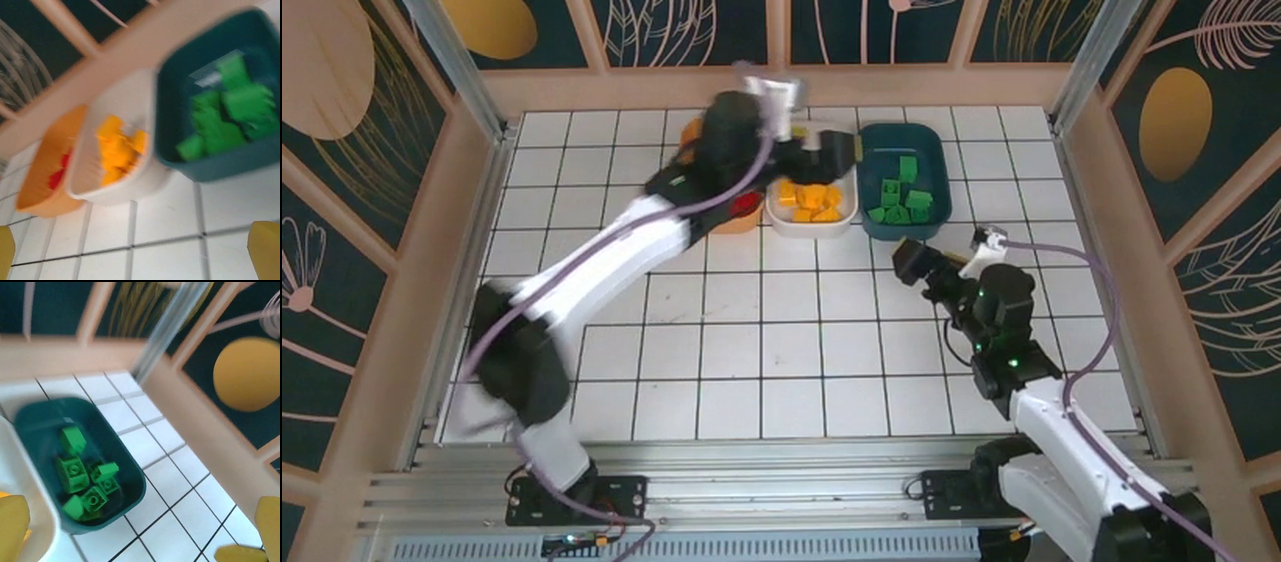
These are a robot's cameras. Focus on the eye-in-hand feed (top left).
To line up with the dark teal bin seen at x=234, y=161, the gripper must shift right.
The white bin seen at x=136, y=183 is located 8 in from the end effector's fingertips.
The remaining forward travel before the fingers are even with the dark teal bin seen at x=234, y=161 is 5 in.
